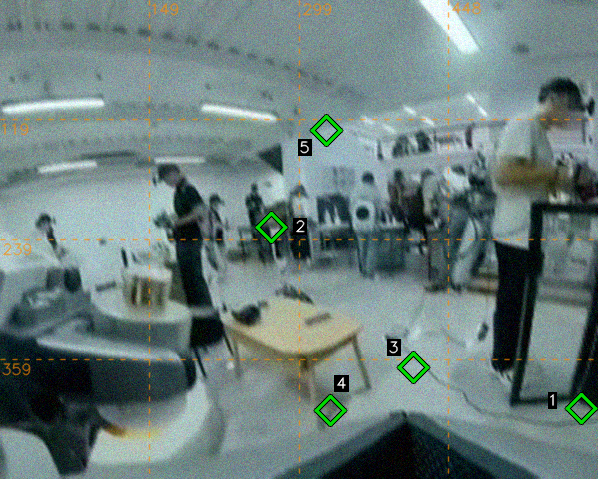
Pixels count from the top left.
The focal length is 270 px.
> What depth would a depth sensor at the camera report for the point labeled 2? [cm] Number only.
622
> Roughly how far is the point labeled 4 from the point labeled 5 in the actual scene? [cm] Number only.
562
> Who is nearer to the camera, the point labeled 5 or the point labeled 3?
point labeled 3
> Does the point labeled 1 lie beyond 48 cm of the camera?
Yes.
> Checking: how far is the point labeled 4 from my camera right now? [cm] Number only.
133
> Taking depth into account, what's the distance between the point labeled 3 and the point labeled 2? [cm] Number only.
500
